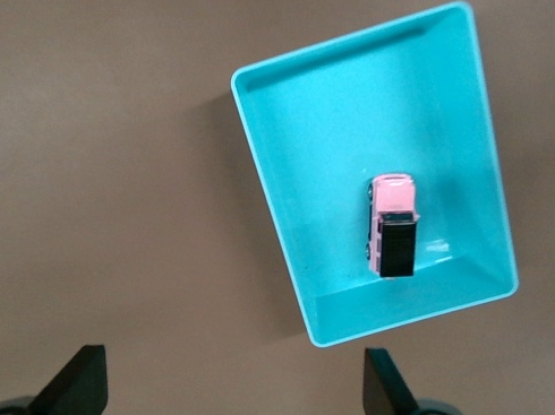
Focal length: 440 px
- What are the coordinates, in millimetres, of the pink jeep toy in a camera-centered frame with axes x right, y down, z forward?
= (139, 18, 490)
